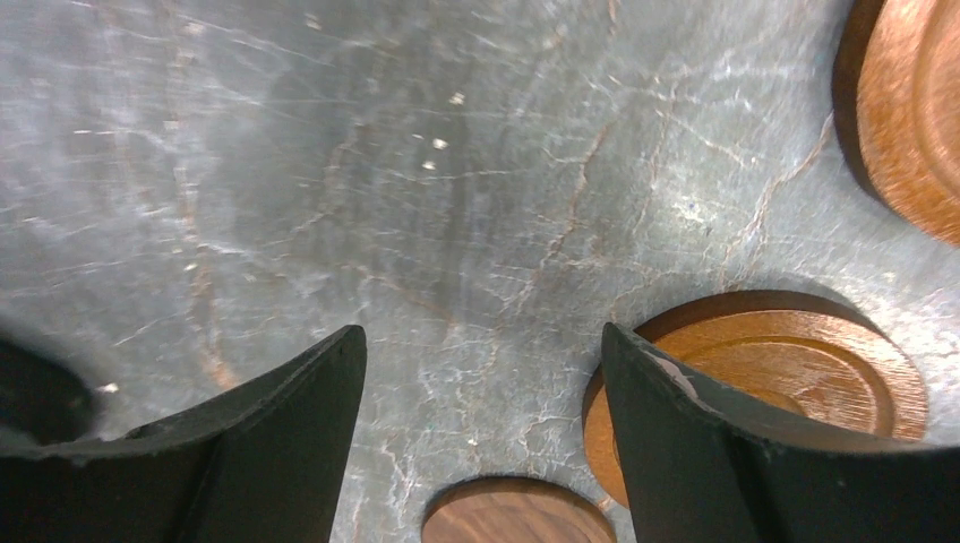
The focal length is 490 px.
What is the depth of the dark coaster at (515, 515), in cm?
22.0
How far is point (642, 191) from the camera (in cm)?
14.0
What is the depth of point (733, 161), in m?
0.133
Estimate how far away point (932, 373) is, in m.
0.159
